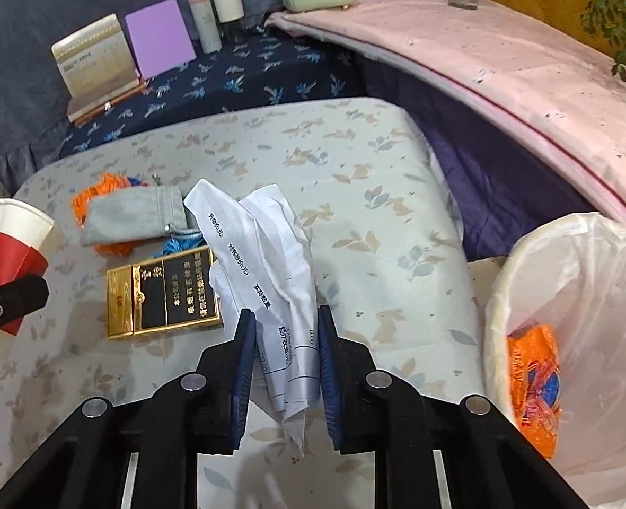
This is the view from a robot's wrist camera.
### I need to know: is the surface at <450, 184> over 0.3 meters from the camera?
Yes

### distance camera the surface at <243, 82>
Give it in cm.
59.2 centimeters

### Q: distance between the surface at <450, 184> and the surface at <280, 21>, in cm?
61.0 centimeters

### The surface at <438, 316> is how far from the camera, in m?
0.194 meters

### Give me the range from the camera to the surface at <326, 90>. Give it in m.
0.698 meters

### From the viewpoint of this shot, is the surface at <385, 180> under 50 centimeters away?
Yes

